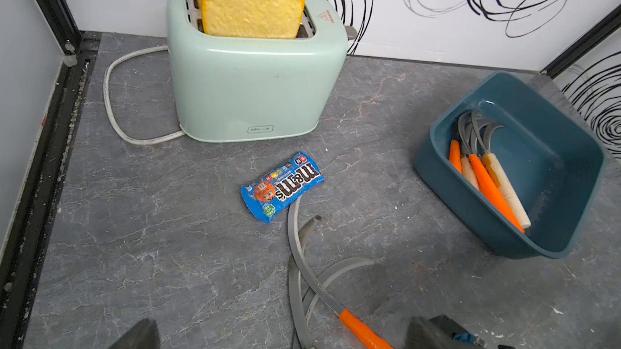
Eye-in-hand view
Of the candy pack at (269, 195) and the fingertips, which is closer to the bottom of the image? The fingertips
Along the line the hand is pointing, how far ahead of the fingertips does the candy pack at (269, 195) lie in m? 0.266 m
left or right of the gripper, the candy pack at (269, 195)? Left
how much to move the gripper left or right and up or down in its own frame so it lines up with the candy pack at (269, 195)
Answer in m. 0.017 m left; 0.109 m down
